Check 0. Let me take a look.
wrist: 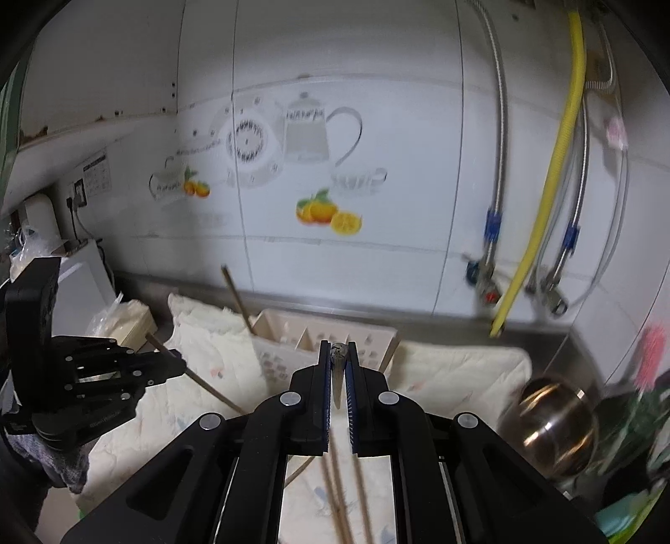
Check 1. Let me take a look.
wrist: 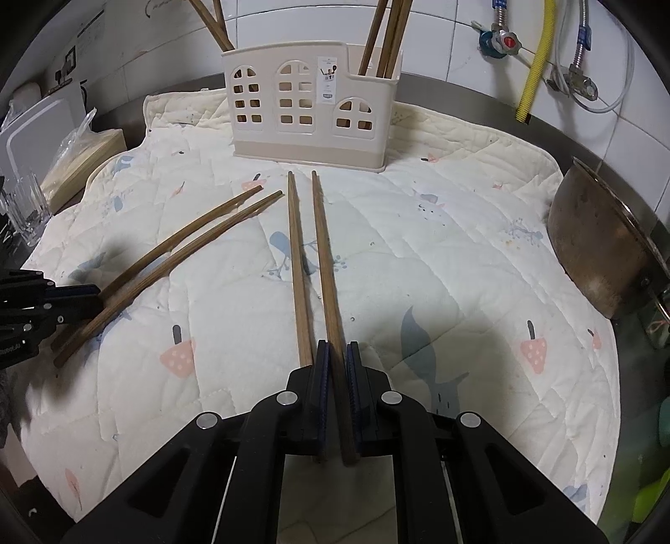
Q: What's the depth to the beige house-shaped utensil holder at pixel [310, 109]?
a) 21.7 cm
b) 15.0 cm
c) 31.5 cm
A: a
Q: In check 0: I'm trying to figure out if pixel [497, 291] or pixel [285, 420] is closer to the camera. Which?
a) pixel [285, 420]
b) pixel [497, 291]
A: a
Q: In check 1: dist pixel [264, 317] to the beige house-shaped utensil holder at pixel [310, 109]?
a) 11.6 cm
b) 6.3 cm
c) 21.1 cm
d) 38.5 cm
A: c
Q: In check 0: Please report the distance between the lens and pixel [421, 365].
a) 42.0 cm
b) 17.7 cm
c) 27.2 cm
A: a
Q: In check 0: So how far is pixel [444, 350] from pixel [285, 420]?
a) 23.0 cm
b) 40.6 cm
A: b
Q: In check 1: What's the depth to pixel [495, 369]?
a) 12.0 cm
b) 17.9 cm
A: a
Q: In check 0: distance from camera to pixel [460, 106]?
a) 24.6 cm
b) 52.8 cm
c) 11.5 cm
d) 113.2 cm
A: a
